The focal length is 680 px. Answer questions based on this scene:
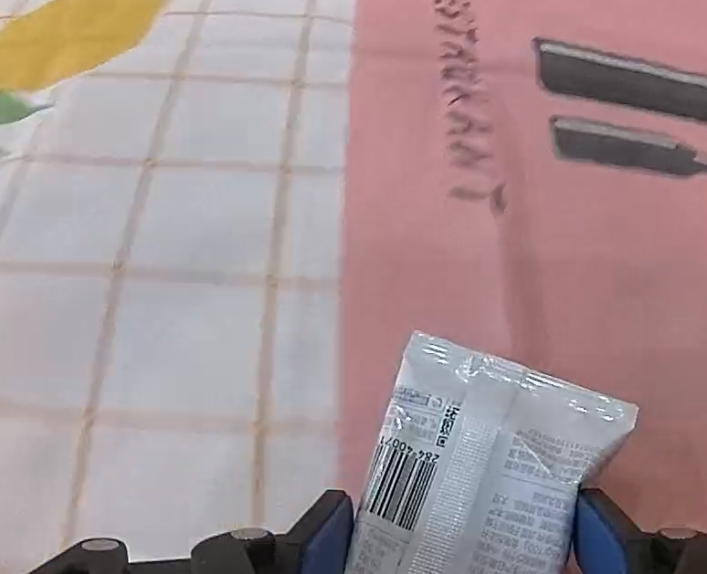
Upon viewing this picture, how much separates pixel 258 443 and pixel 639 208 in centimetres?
17.3

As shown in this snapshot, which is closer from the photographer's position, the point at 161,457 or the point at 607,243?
the point at 161,457

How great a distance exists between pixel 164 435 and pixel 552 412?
105mm

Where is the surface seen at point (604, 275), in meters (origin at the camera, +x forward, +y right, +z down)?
(0.230, 0.088, -0.005)

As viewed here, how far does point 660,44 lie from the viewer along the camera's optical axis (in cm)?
33.4

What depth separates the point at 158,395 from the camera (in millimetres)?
189

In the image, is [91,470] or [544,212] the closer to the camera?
[91,470]

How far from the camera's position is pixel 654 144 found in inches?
10.95

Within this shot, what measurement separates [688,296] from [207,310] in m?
0.169

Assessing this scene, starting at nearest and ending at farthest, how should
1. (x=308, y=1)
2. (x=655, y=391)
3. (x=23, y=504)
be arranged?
1. (x=23, y=504)
2. (x=655, y=391)
3. (x=308, y=1)

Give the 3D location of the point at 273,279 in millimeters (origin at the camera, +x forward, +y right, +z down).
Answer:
(215, -25, -3)

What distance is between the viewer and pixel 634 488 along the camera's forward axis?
0.184 metres

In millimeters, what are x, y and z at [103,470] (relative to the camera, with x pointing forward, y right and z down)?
(174, -70, 48)

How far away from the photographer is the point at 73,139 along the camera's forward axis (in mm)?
245

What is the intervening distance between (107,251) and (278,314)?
6.3 cm

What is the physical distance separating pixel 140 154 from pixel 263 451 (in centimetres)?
12.4

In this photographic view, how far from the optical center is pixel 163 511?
169 millimetres

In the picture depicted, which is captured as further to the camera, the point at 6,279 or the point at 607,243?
the point at 607,243

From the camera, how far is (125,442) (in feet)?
0.589

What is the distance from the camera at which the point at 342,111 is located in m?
0.266

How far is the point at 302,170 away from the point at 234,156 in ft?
0.086

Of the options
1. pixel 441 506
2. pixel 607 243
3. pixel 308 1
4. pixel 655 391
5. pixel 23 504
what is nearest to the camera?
pixel 441 506

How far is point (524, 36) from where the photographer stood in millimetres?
315
